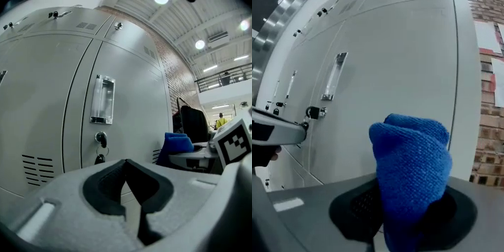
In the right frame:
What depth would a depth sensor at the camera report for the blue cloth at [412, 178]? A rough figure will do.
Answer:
0.05 meters
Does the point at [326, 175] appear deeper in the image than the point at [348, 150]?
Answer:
Yes
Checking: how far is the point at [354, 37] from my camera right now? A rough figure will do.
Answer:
0.20 meters
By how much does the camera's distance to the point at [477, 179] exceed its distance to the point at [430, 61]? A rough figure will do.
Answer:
0.23 meters
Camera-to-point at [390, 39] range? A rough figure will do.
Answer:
0.15 meters
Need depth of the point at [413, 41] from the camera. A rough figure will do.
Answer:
0.13 meters
